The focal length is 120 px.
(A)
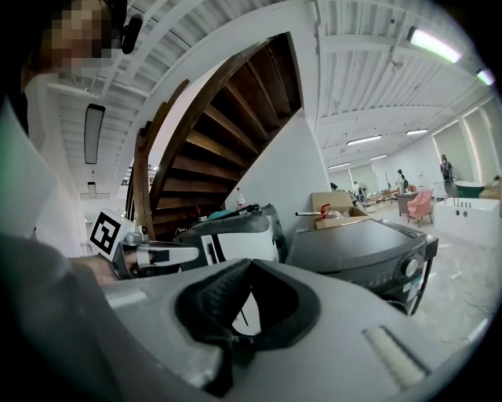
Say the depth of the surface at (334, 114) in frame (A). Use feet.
6.1
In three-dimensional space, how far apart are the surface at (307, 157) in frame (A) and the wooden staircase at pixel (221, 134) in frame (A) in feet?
4.3
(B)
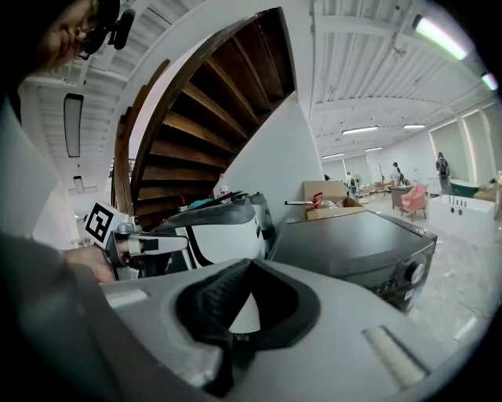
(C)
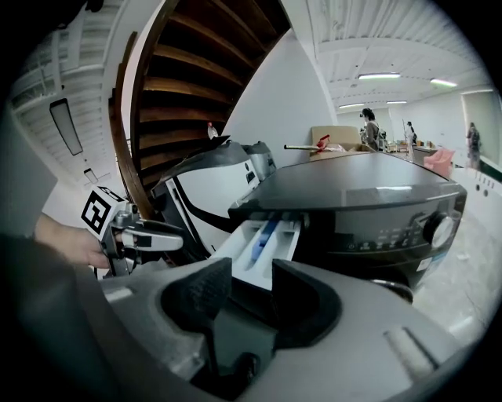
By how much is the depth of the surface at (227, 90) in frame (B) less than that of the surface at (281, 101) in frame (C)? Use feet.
1.2
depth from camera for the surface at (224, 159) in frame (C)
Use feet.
1.8
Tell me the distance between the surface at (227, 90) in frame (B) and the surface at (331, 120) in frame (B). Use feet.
9.9
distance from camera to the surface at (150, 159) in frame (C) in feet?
3.7
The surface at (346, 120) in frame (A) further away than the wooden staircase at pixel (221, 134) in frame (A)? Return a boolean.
true
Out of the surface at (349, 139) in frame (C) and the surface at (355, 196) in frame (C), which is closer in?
surface at (355, 196) in frame (C)
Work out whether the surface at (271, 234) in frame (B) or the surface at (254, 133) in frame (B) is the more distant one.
surface at (254, 133) in frame (B)
